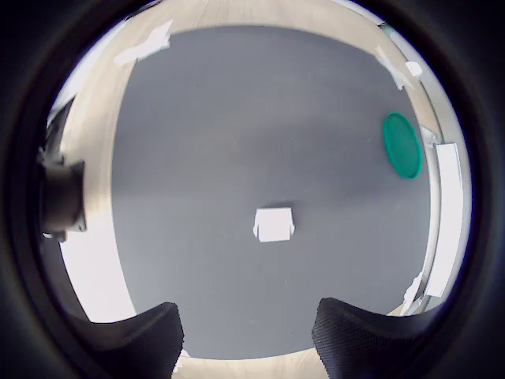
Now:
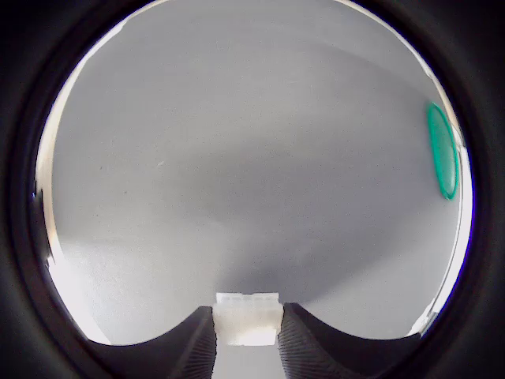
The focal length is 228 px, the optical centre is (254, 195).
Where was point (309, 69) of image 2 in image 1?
[307, 101]
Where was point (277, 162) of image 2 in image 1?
[291, 148]
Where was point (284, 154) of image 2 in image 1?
[294, 144]
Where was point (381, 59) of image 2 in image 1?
[354, 87]
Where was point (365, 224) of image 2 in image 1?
[338, 182]
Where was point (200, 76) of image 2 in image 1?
[252, 101]
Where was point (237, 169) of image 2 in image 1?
[273, 150]
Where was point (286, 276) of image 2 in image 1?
[297, 207]
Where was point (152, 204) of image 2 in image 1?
[227, 165]
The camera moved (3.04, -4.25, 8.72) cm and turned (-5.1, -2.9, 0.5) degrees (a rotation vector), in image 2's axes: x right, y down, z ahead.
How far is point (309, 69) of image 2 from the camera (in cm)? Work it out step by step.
Match in image 1: (307, 101)
Lens distortion: too large to triangulate
Estimated depth ≈ 8.7 cm
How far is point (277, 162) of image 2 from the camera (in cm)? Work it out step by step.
Match in image 1: (291, 148)
Lens distortion: small
Without the rotation = (291, 148) rotated by (5.1, 2.9, -0.5) degrees = (303, 125)
Parallax in y = 125 − 162 = -37 px
Pixels from centre = 125 − 195 = -70 px
Depth = (focal length × move down − pixels from centre × move ahead) ÷ parallax = (228 × (-4.25) − (-70) × 8.72) ÷ (-37) = (-969 − (-610.4)) ÷ (-37) = -358.6 ÷ (-37) = 9.7 cm
